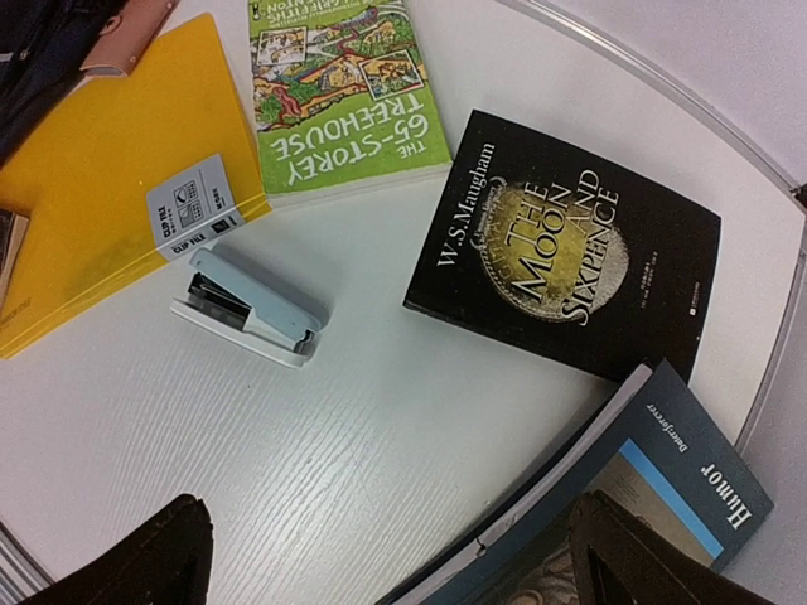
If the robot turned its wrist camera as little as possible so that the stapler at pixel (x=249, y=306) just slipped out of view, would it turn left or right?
right

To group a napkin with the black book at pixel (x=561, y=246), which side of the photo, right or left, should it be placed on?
right

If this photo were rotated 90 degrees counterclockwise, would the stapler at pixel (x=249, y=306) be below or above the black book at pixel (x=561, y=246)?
below

